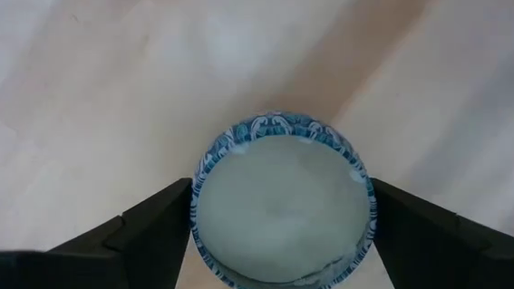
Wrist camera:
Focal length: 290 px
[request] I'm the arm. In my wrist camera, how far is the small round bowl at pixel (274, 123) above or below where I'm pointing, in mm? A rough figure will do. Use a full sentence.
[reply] Seen from the wrist camera, the small round bowl at pixel (274, 123) sits off the gripper axis vertically, at 32 mm up.
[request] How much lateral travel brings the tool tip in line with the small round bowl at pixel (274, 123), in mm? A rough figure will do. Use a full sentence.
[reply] Seen from the wrist camera, the small round bowl at pixel (274, 123) is offset from the fingertips by 4 mm left.
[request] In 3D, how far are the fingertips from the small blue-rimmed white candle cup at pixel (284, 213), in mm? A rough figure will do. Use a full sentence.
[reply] The small blue-rimmed white candle cup at pixel (284, 213) sits 13 mm from the gripper's fingertips.
